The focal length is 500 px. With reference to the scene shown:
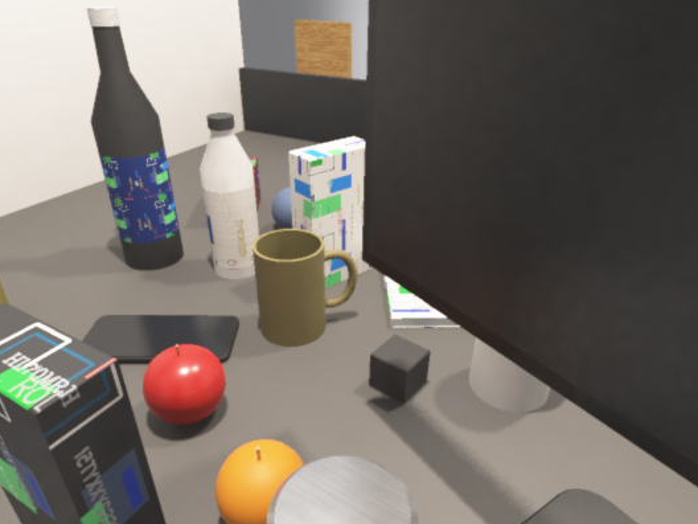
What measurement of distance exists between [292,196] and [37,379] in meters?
0.399

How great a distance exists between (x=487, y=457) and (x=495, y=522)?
0.188 feet

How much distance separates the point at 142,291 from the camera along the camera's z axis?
0.614 m

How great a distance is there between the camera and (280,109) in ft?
3.908

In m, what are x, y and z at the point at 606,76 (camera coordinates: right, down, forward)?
(0.099, -0.071, 0.198)

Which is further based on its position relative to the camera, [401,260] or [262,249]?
[262,249]

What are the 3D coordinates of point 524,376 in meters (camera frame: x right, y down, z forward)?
(0.149, 0.097, 0.426)

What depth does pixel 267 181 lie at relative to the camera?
95.1 cm

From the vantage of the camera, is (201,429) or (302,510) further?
(201,429)

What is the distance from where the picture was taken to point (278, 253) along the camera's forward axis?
543 mm

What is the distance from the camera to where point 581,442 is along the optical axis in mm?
417

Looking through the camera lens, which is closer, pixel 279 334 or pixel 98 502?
pixel 98 502

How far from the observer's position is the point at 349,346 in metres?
0.526

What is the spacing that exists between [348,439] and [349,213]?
0.908ft

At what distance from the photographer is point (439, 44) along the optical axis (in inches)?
10.33

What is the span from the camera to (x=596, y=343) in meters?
0.232

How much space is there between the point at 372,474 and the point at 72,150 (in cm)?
85.4
